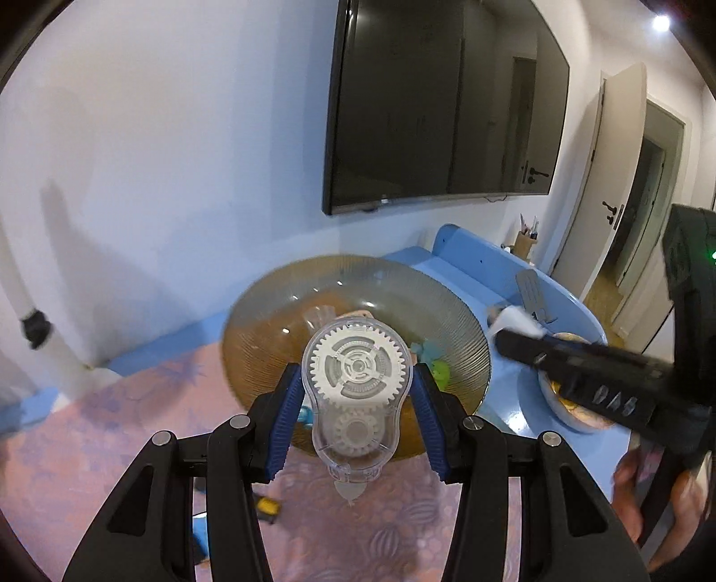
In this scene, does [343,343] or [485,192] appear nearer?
[343,343]

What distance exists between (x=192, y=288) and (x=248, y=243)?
0.098 metres

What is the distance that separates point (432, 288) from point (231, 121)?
317 mm

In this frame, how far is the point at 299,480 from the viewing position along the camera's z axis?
0.663 ft

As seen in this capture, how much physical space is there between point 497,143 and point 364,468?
548 mm

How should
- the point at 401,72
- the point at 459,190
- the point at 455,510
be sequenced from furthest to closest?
the point at 459,190 > the point at 401,72 > the point at 455,510

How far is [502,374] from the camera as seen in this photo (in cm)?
33.0

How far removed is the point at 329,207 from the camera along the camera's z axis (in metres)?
0.274

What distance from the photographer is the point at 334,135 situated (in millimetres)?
229

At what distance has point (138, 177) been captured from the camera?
0.203m

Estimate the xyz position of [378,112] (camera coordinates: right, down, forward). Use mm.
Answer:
(25, -193, 237)

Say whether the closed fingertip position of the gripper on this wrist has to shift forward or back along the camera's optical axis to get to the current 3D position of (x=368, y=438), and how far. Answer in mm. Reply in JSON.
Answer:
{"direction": "back", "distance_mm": 30}

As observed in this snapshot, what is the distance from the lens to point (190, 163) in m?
0.237

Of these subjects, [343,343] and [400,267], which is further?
[400,267]

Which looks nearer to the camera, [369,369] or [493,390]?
[369,369]

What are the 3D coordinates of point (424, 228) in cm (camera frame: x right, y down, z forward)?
(15.5, -15.8, 59.0)

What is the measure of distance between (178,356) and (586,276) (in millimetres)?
2973

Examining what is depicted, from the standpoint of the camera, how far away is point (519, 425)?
26.4 centimetres

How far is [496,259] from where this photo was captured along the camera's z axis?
470mm

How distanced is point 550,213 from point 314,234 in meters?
1.935

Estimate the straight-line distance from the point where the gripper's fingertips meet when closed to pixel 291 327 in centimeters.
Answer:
20.0

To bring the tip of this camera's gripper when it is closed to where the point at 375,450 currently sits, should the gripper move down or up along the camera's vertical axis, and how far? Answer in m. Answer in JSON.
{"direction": "down", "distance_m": 0.026}

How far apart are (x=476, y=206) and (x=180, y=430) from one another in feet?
2.694

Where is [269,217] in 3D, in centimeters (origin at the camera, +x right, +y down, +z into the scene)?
(-11.5, -10.9, 34.6)

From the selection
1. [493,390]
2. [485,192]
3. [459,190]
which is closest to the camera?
[493,390]

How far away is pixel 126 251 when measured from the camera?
0.767 ft

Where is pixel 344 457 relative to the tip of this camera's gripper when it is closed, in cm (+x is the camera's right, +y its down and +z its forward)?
(-0.4, 2.8, -3.4)
